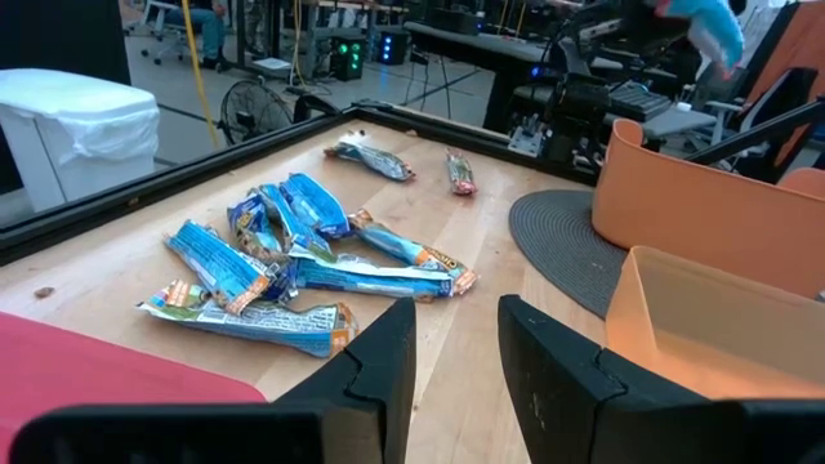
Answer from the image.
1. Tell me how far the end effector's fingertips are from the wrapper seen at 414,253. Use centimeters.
25.2
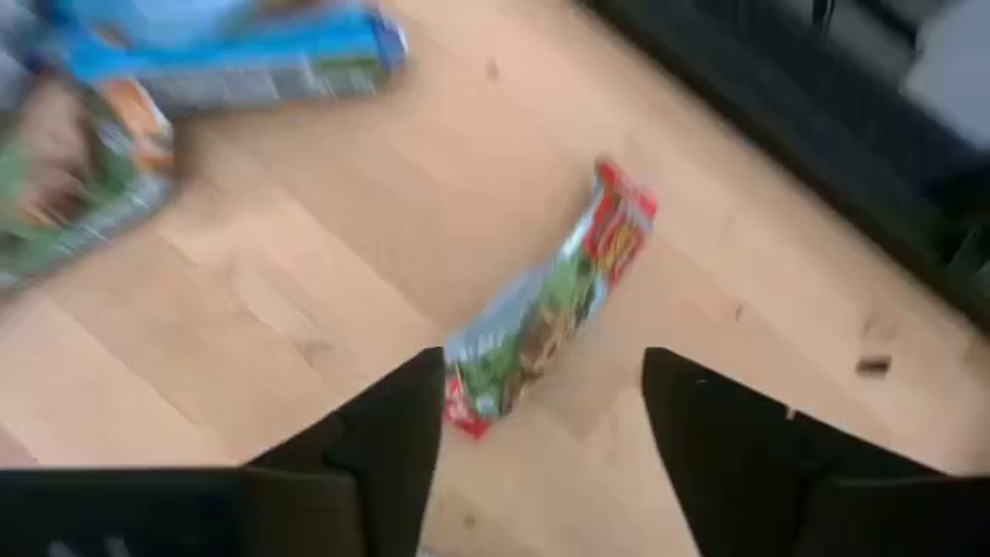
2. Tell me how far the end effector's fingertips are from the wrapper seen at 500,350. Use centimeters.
8.5
